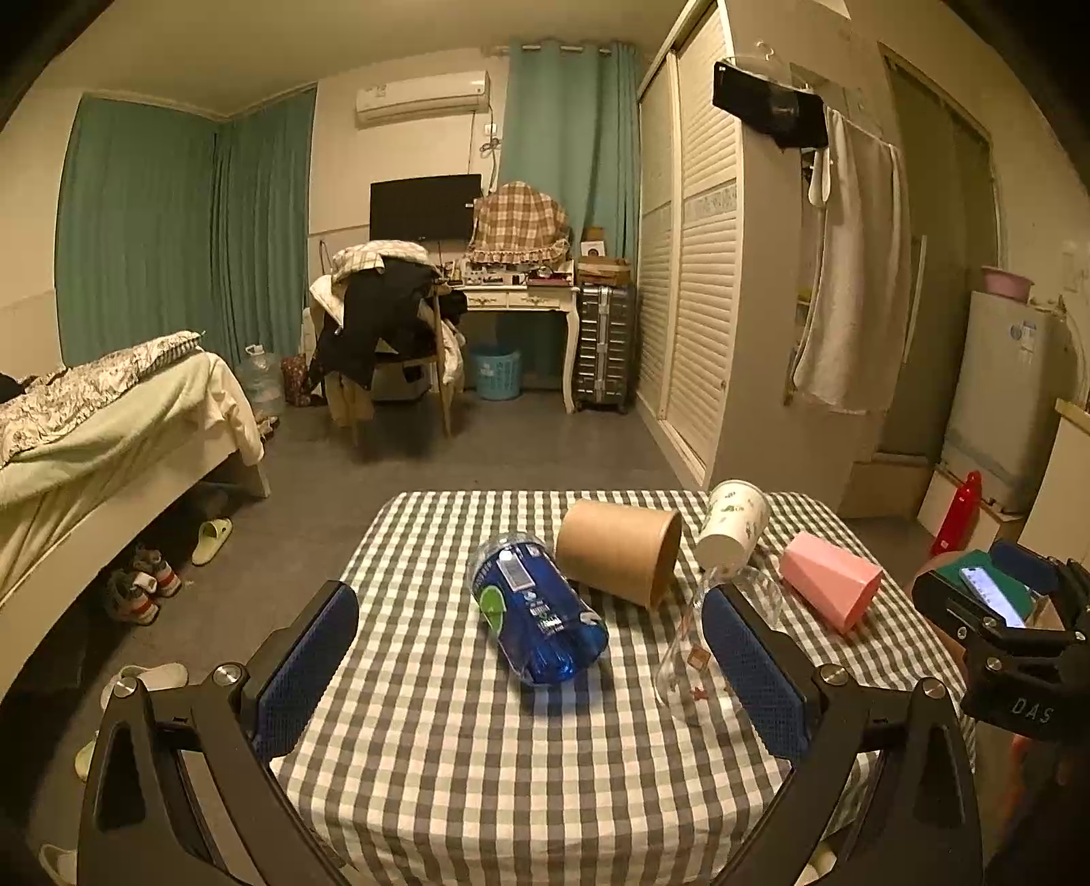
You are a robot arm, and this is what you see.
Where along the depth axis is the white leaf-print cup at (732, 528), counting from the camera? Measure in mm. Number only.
343
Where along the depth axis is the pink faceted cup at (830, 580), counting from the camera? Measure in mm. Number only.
281
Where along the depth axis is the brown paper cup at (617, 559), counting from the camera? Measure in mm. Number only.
304
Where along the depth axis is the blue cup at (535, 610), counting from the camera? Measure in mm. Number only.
251
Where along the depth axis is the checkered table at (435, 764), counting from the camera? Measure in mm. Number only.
203
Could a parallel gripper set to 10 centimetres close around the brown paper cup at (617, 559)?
Yes.
